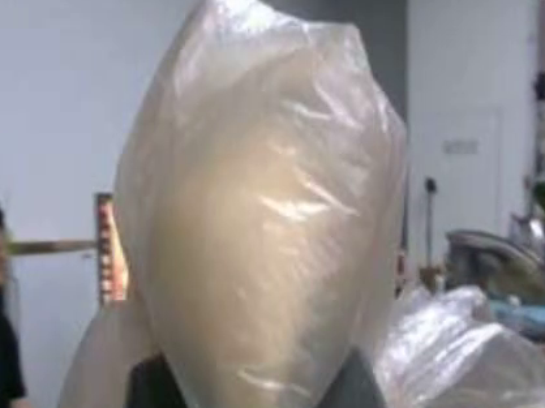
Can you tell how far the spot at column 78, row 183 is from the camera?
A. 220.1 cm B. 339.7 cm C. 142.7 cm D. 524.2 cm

B

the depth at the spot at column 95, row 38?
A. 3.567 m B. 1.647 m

A

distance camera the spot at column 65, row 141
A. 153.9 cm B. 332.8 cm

B

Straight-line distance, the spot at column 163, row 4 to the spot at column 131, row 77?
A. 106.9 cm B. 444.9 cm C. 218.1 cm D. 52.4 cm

D

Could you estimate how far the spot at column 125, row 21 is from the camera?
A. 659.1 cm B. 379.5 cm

B

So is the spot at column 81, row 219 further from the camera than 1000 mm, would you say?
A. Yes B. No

A

